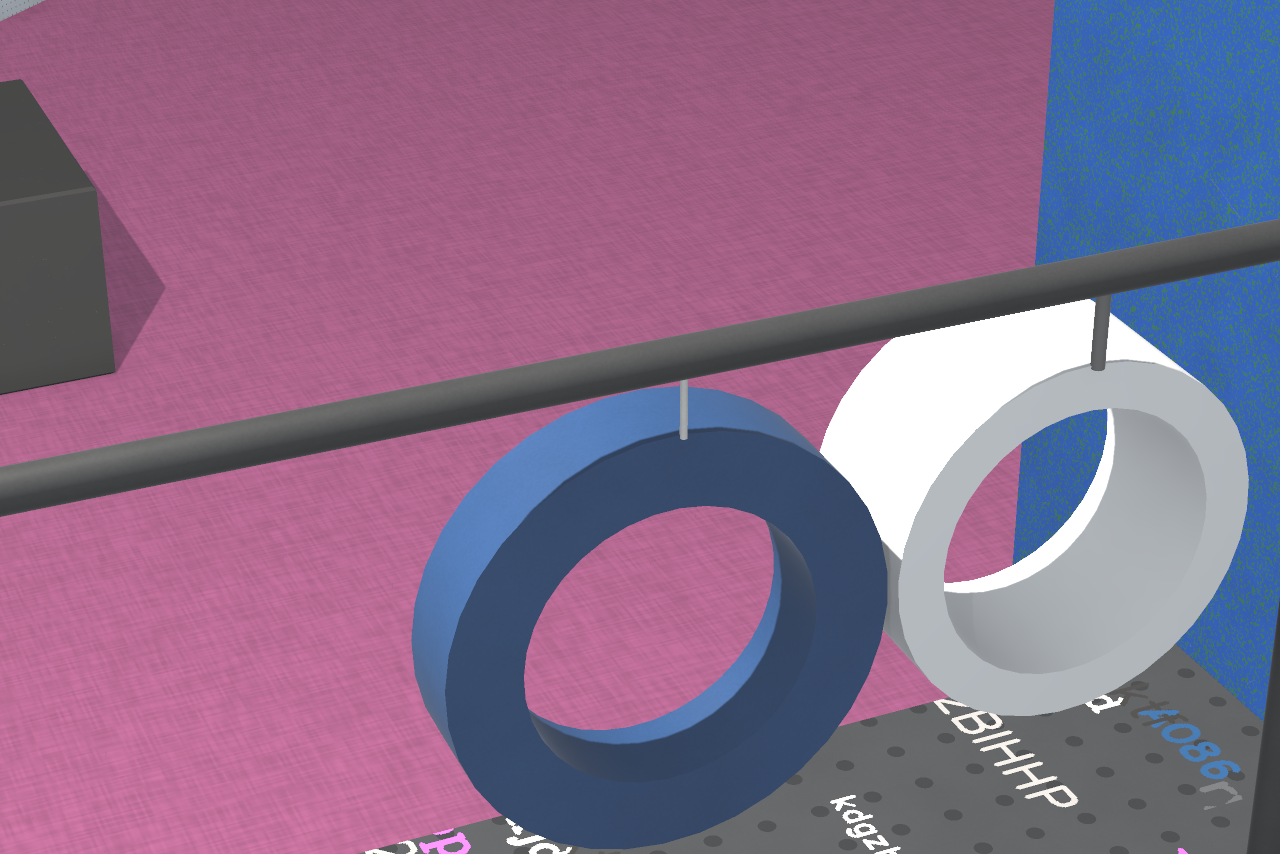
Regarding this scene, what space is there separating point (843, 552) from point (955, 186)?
3212 millimetres

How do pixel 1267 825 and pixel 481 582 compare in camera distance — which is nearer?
pixel 481 582

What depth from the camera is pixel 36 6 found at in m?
4.472

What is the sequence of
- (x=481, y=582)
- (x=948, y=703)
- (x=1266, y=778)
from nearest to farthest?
(x=481, y=582), (x=1266, y=778), (x=948, y=703)

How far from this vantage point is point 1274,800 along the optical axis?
756 millimetres

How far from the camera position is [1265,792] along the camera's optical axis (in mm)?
756

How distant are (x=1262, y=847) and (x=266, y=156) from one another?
129.02 inches

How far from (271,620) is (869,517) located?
7.347 feet

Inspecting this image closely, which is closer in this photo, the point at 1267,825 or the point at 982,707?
the point at 982,707

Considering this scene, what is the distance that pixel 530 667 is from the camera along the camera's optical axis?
2.770 meters

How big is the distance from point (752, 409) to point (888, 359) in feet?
0.190

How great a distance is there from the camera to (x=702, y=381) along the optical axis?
3.315 metres

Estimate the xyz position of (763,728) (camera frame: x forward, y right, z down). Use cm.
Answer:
(67.6, 3.0, 7.4)

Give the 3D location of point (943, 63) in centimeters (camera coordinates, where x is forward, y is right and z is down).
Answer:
(424.2, 46.9, -56.2)

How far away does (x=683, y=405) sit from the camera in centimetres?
62.2

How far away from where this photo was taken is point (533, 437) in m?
0.638

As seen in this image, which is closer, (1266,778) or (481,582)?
(481,582)

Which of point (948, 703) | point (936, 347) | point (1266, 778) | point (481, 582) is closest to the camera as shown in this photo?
point (481, 582)

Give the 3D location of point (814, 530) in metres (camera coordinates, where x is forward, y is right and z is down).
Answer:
(0.654, 0.042, 0.025)

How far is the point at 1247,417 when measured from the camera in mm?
2398

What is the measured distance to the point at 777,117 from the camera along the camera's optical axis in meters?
4.050

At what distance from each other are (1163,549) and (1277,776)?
3.21 inches

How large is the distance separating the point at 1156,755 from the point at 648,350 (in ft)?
1.534
